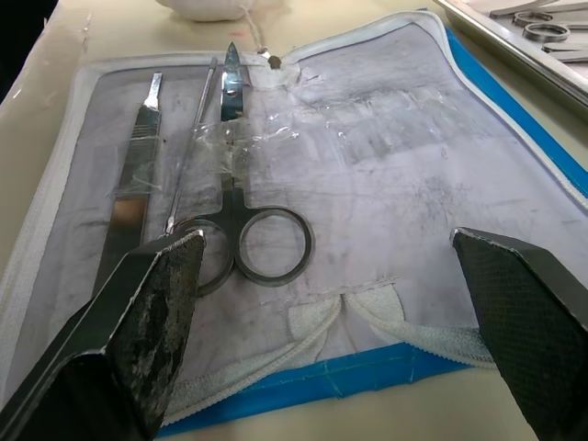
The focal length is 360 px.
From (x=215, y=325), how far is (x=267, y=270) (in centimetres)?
2.1

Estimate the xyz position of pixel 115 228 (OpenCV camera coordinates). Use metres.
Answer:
(-0.055, 0.003, 0.112)

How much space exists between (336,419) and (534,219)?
0.275ft

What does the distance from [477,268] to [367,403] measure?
4.5 cm

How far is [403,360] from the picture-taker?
0.281 ft

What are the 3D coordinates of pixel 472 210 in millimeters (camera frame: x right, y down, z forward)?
(57, -2, 113)

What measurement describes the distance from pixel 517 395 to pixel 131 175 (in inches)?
5.06

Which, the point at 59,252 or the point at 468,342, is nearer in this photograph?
the point at 468,342

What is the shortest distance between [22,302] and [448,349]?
11.2 cm

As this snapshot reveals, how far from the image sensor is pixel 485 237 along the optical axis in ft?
0.306

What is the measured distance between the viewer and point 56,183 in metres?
0.129

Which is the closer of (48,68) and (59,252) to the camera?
(59,252)

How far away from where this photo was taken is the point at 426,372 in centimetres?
8.4

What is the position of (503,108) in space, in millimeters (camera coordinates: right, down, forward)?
(87, -45, 146)

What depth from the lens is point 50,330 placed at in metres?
0.090

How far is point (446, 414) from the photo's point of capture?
7.7 cm

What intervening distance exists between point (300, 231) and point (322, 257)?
1.1 centimetres

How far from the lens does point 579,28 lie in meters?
0.219

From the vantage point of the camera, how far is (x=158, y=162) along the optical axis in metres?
0.132

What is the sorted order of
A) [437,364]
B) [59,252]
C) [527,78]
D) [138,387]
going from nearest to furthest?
1. [138,387]
2. [437,364]
3. [59,252]
4. [527,78]

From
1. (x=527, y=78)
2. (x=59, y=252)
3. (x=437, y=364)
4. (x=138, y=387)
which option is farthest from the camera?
(x=527, y=78)

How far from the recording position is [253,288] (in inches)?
3.96
